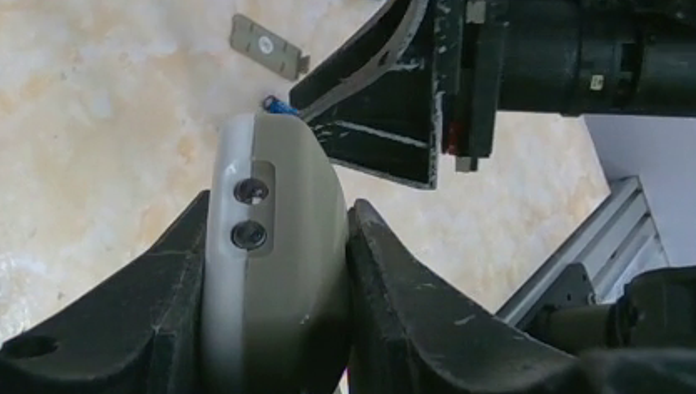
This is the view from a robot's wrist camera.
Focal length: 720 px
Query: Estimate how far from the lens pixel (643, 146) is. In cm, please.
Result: 84.6
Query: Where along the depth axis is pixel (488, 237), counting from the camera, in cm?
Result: 60.6
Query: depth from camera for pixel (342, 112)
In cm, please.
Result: 33.4
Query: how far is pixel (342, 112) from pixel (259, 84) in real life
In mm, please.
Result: 122
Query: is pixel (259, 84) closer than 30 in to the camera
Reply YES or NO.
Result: YES.
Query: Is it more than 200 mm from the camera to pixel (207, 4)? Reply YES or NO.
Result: YES.
